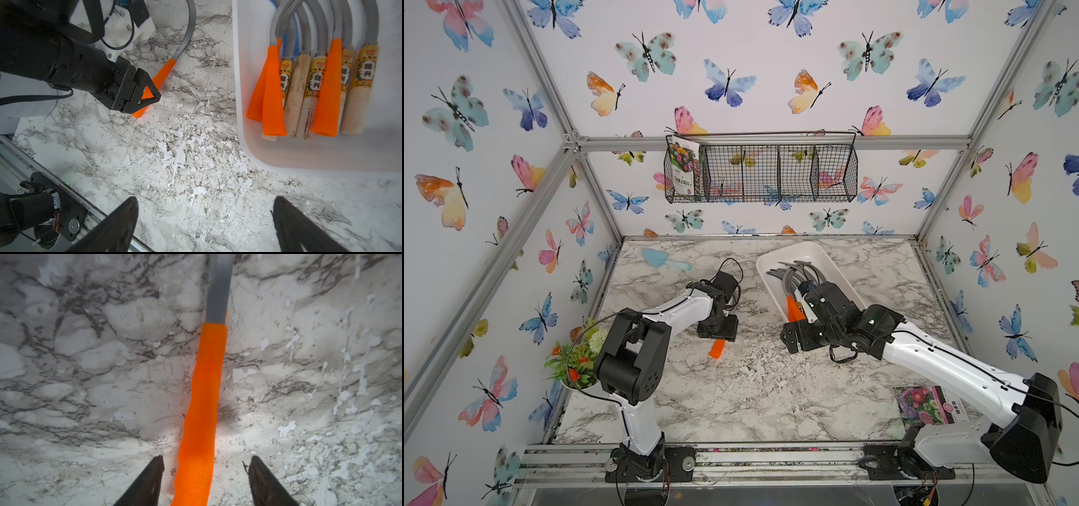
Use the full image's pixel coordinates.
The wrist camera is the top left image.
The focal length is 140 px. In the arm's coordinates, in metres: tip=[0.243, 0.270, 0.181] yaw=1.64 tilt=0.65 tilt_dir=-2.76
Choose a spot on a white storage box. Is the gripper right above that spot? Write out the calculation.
White storage box: pixel (243, 131)
Spot straight below the gripper: (223, 169)
Gap right in the picture ≈ 0.034 m
Gap up in the picture ≈ 0.058 m
Picture right, in the arm's axes = (cos(yaw), sin(yaw)) = (cos(1.64), sin(1.64)) = (-0.069, 0.998)
Picture up, in the arm's axes = (-sin(yaw), cos(yaw)) = (-0.998, -0.069)
Move = gap right * picture right + gap up * picture up = 0.034 * (-0.069, 0.998) + 0.058 * (-0.998, -0.069) = (-0.060, 0.030) m
Target = tip + move = (0.243, 0.270) + (-0.060, 0.030) = (0.183, 0.300) m
Length of the move = sqrt((-0.060)^2 + 0.030^2) = 0.067 m
Lined up (within 0.02 m)? 0.067 >= 0.02, so no
